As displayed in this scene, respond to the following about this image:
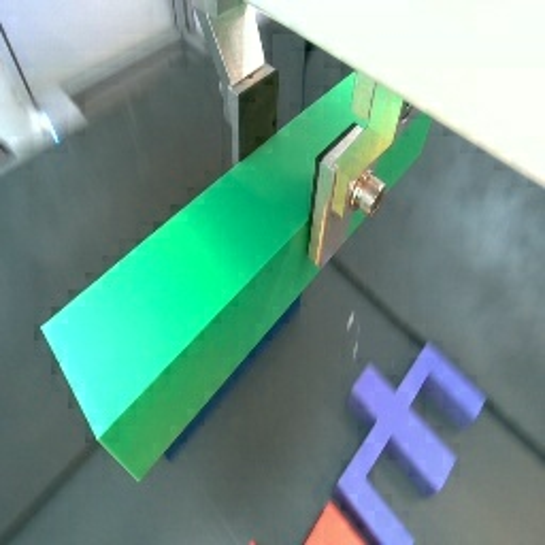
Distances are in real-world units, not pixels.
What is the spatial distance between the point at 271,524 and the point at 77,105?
2.142 ft

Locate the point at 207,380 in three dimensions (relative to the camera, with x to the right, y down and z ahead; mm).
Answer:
(-23, 32, 134)

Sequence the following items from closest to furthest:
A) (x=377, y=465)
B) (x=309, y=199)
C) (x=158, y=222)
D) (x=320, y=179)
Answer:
1. (x=320, y=179)
2. (x=309, y=199)
3. (x=377, y=465)
4. (x=158, y=222)

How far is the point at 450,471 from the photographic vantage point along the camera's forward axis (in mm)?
331

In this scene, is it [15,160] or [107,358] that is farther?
[15,160]

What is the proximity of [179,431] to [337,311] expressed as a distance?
0.308 m

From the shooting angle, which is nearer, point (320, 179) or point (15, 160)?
point (320, 179)

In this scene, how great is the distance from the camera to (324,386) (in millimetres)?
371

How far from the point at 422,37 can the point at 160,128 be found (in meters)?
0.344

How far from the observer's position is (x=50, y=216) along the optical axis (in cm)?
30.6

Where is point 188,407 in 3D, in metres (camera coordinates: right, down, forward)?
(-0.031, 0.039, 0.132)

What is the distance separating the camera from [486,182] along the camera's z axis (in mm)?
359

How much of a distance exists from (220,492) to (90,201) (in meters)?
0.247

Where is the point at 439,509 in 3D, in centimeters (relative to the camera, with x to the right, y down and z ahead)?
(16.6, 16.8, 31.5)

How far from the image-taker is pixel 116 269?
12.8 centimetres

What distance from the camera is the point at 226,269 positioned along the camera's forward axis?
0.129 metres

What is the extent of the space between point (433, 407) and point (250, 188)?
1.031 ft

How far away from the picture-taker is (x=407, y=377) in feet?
1.131

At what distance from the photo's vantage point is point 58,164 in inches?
12.15

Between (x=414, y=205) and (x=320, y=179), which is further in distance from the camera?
(x=414, y=205)

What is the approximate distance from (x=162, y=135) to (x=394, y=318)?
316 mm

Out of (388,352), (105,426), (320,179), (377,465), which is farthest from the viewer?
(388,352)

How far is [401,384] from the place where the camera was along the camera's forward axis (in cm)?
34.1
